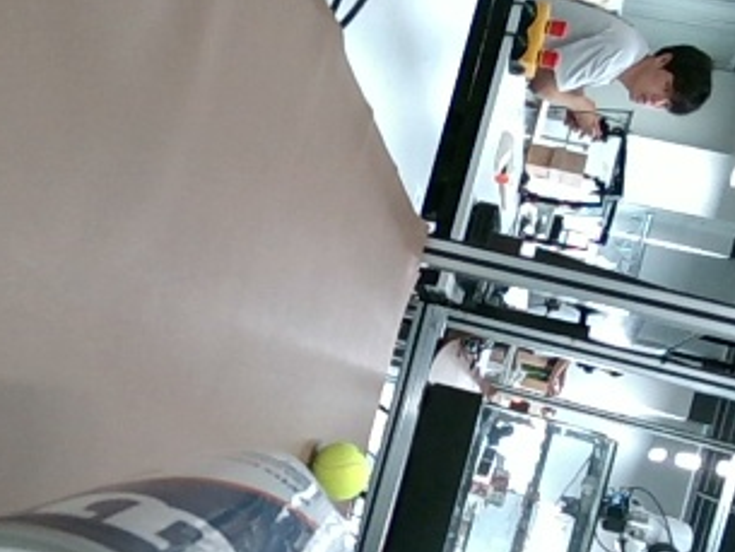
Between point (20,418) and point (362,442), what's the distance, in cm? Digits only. 97.9
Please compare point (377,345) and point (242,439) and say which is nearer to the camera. point (242,439)
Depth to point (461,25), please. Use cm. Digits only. 142.5
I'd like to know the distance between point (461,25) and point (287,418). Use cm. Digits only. 75.5
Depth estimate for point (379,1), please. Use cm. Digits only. 91.6
